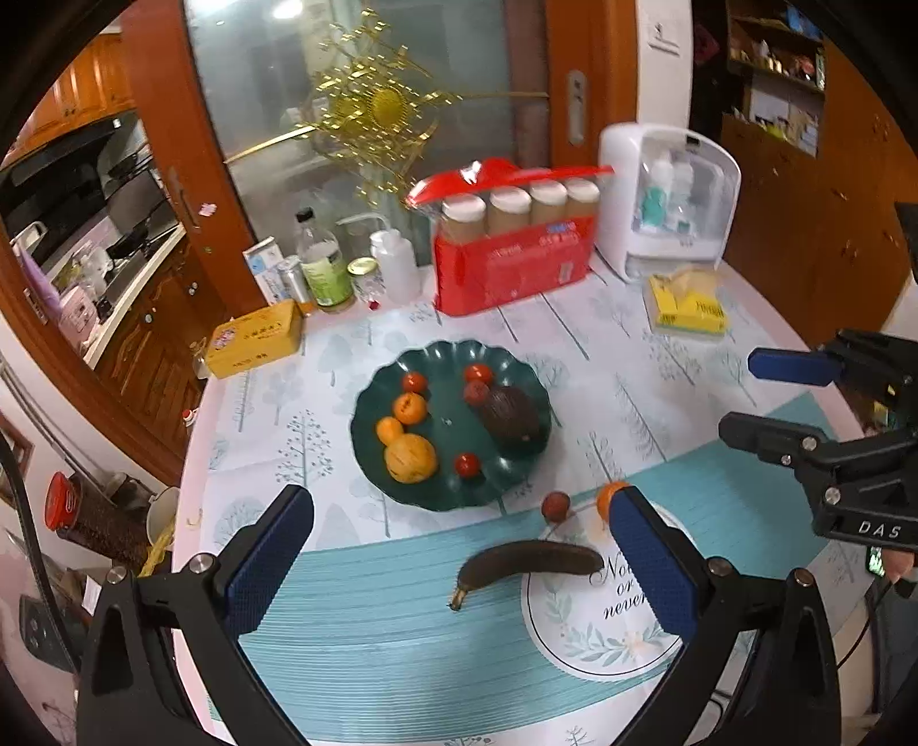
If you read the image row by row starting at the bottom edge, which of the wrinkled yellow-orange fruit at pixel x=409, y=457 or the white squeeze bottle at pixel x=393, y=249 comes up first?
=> the wrinkled yellow-orange fruit
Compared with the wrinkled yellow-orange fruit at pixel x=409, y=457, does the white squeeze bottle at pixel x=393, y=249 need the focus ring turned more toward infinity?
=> yes
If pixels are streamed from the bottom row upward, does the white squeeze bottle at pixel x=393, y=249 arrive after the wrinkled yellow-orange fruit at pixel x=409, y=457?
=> yes
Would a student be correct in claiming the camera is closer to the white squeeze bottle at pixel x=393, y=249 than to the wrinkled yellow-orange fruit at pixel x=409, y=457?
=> no
